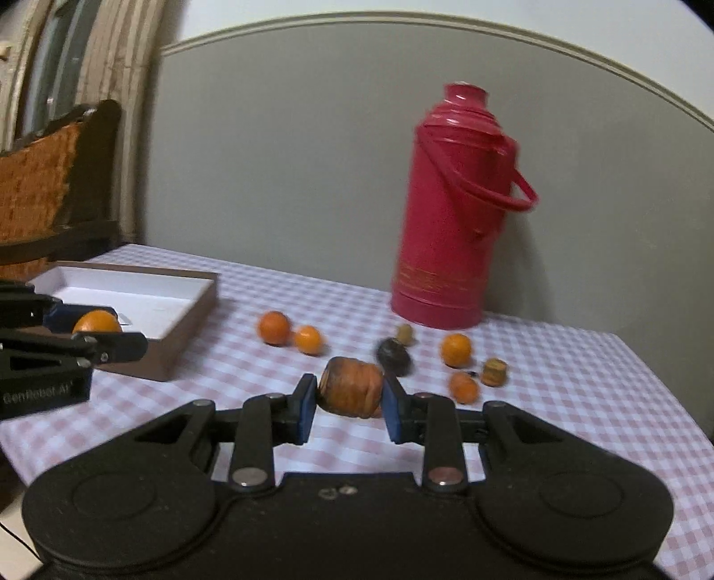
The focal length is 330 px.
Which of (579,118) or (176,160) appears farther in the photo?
(176,160)

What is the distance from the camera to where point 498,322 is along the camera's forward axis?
0.52 metres

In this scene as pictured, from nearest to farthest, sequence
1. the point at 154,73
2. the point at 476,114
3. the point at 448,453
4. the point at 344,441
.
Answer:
1. the point at 448,453
2. the point at 344,441
3. the point at 476,114
4. the point at 154,73

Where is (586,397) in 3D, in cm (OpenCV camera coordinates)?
(28.6, 11.6, 32.0)

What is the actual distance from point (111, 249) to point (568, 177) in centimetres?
106.1

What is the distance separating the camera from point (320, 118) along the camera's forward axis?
0.57m

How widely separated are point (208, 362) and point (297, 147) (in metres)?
0.47

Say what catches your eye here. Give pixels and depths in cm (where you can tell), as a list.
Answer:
- box (178, 331): 30.6 cm
- wicker chair (44, 188)

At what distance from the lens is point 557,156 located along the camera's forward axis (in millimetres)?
478

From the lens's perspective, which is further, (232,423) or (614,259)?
(614,259)

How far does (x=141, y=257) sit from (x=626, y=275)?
103.0 centimetres

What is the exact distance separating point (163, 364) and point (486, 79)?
65.8cm

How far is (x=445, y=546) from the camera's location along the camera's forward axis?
0.129 ft

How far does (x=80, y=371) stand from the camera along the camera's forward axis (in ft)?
0.36

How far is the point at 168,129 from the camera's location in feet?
2.18

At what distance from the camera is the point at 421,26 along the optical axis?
18.21 inches

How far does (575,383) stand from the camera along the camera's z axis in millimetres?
351

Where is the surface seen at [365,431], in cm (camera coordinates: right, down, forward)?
(1.1, 10.5, 26.0)
